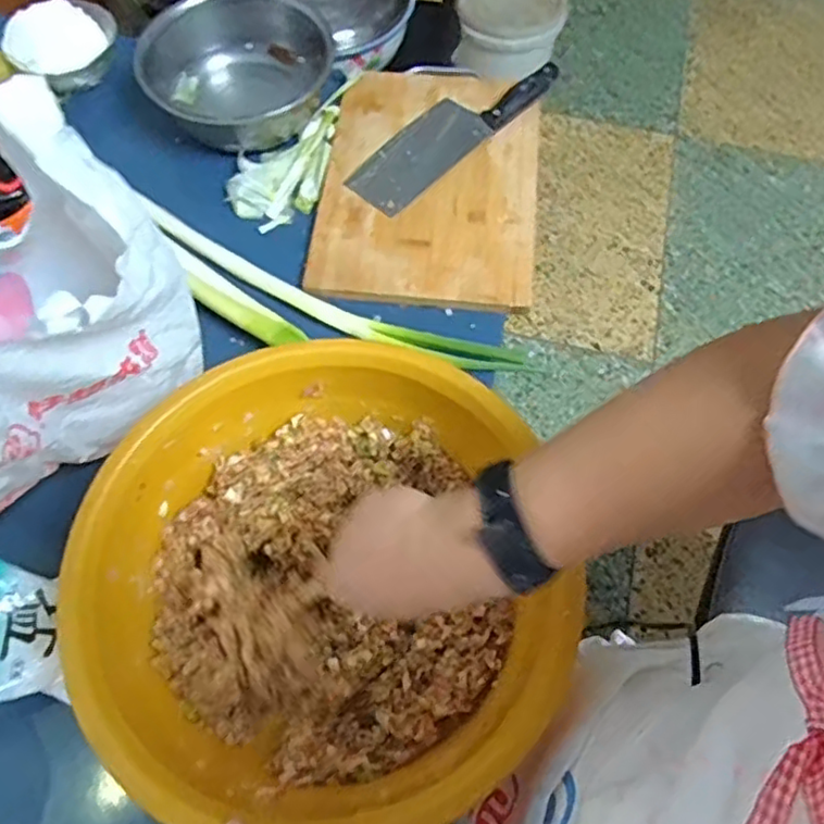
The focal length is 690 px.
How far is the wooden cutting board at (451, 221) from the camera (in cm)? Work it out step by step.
Edges: (421, 75), (421, 305)
Actual span ≈ 26.1 cm
Span in the image = 305 - 75 = 230 px
Depth = focal length · actual span / span in the image = 690 · 26.1 / 230 = 78.3 cm
